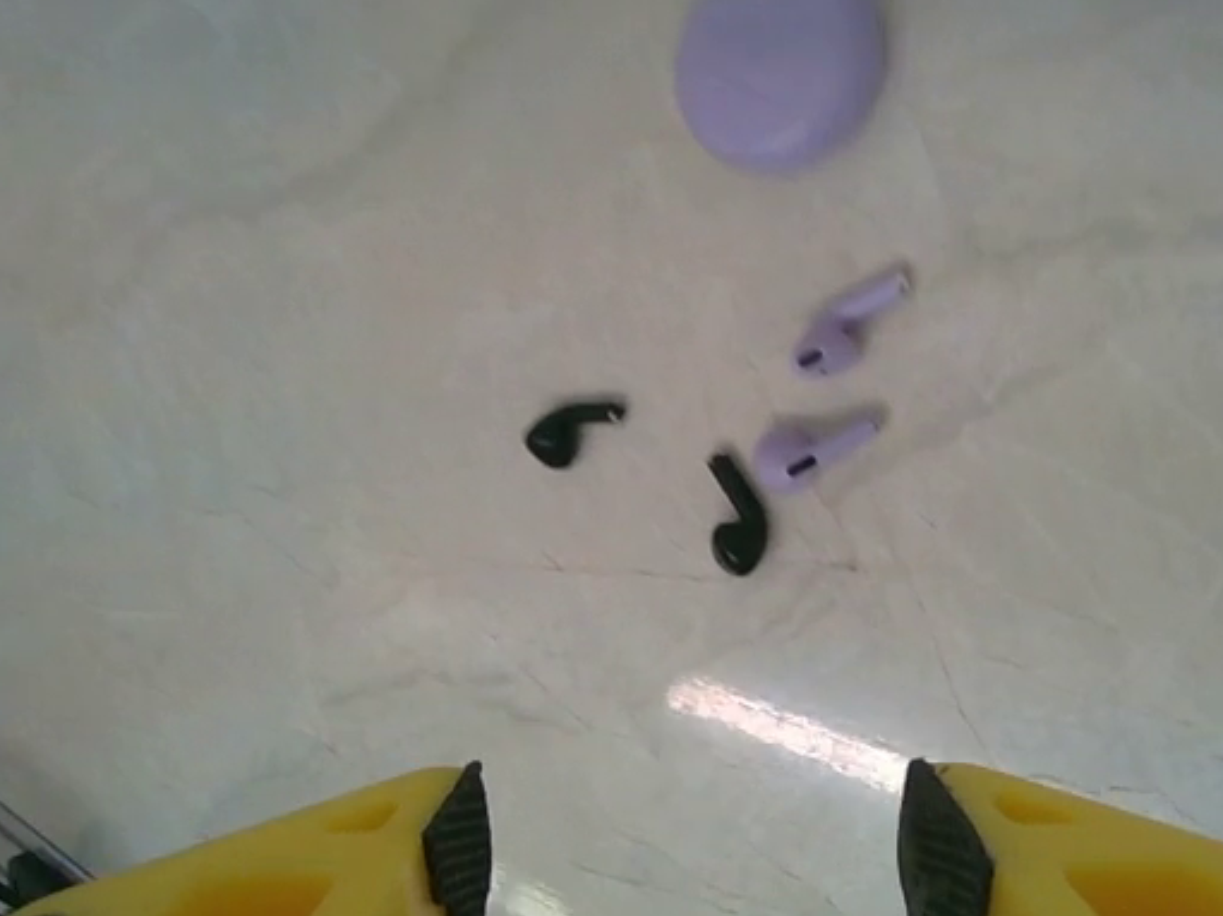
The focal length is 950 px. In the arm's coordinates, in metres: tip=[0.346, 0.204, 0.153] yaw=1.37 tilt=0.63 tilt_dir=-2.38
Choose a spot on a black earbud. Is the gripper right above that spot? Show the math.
Black earbud: at (739, 540)
Spot straight below the gripper: (1013, 544)
Offset right in the image ≈ -0.068 m
Offset up in the image ≈ -0.005 m
Image right, in the arm's axes = (cos(yaw), sin(yaw)) = (cos(1.37), sin(1.37)) = (0.199, 0.980)
Image up, in the arm's axes = (-sin(yaw), cos(yaw)) = (-0.980, 0.199)
Move = offset right × image right + offset up × image up = -0.068 × (0.199, 0.980) + (-0.005) × (-0.980, 0.199) = (-0.009, -0.068) m
Target = tip + move = (0.346, 0.204) + (-0.009, -0.068) = (0.337, 0.136) m
Length of the move = √((-0.009)² + (-0.068)²) = 0.069 m
Lined up (within 0.02 m)? 0.069 ≥ 0.02, so no
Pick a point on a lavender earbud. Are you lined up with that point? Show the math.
Lavender earbud: at (828, 346)
Spot straight below the gripper: (1013, 544)
Offset right in the image ≈ -0.039 m
Offset up in the image ≈ 0.046 m
Image right, in the arm's axes = (cos(yaw), sin(yaw)) = (cos(1.37), sin(1.37)) = (0.199, 0.980)
Image up, in the arm's axes = (-sin(yaw), cos(yaw)) = (-0.980, 0.199)
Move = offset right × image right + offset up × image up = -0.039 × (0.199, 0.980) + 0.046 × (-0.980, 0.199) = (-0.053, -0.029) m
Target = tip + move = (0.346, 0.204) + (-0.053, -0.029) = (0.293, 0.175) m
Length of the move = √((-0.053)² + (-0.029)²) = 0.060 m
Lined up (within 0.02 m)? 0.060 ≥ 0.02, so no
